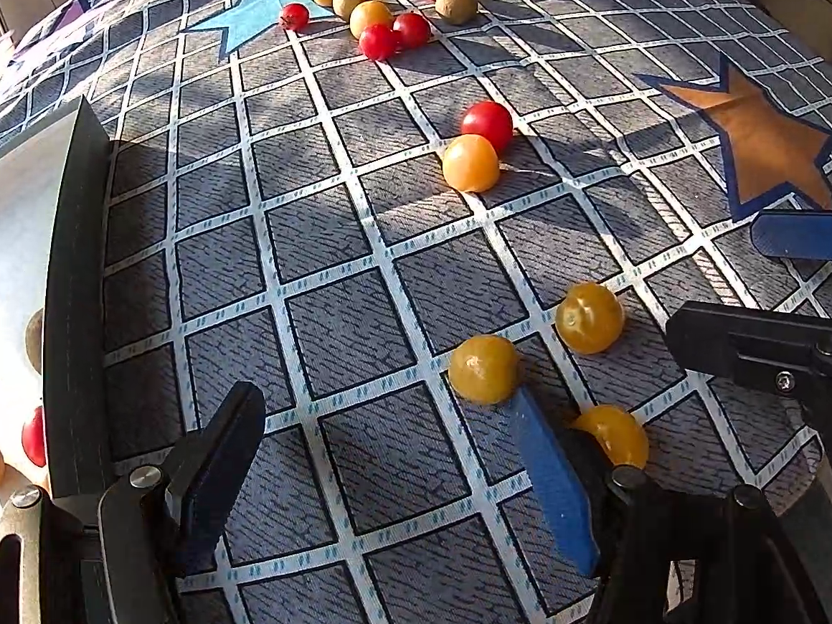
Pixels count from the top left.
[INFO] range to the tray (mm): 180
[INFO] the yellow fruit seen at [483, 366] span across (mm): 19
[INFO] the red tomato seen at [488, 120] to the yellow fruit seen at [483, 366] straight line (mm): 98
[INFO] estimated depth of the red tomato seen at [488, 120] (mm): 163
